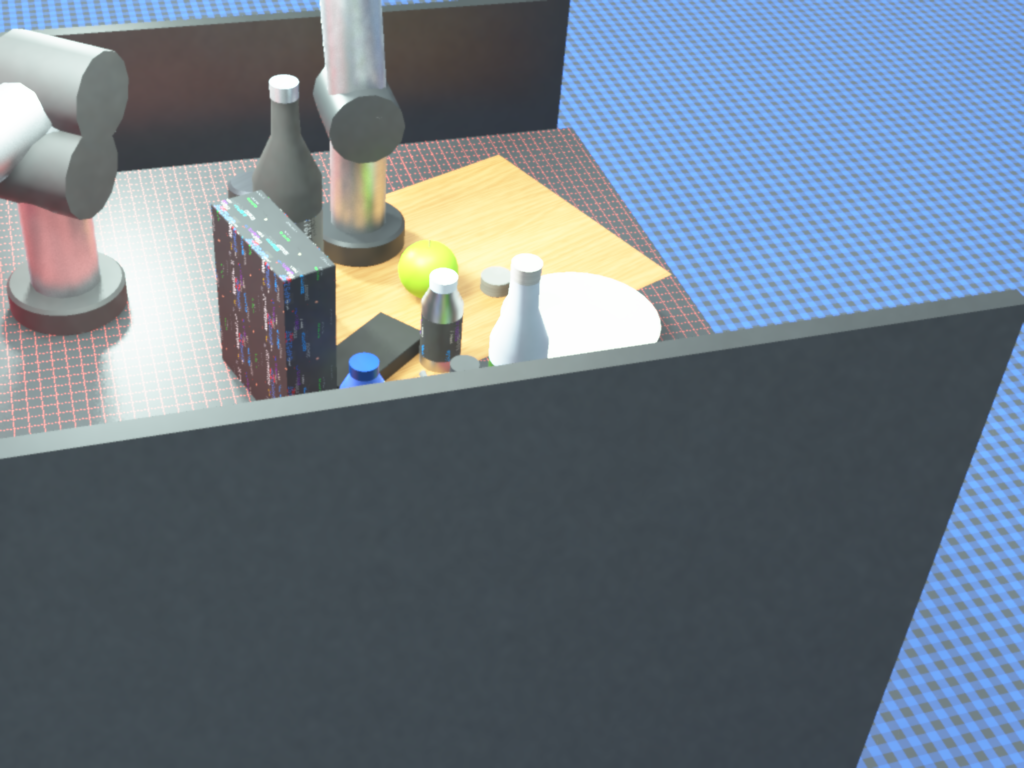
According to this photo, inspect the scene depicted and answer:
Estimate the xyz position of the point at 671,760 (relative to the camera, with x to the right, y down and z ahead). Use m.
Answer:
(0.159, 0.376, 1.409)

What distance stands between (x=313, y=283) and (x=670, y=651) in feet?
1.61

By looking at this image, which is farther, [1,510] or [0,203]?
[0,203]

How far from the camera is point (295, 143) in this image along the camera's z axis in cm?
150.7

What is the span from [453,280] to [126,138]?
2.158 ft

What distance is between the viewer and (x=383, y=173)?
1711 mm

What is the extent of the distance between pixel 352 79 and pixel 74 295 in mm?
399

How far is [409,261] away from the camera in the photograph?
1.67 meters

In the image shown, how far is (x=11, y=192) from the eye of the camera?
150.9cm

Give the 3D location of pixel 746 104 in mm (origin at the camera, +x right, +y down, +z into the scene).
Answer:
(575, -685, 3462)

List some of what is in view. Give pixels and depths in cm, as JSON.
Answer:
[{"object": "cylinder", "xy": [495, 281], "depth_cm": 170.9}, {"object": "box", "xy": [273, 300], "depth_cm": 139.9}]

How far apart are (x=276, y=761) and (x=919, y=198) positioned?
2377 mm

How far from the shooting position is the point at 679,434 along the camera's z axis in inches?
43.64

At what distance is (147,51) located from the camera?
187.4 centimetres

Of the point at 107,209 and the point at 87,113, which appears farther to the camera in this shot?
the point at 107,209

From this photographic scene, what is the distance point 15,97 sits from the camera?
146.1cm

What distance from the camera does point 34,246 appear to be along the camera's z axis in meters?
1.56

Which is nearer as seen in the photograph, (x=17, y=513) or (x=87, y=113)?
(x=17, y=513)
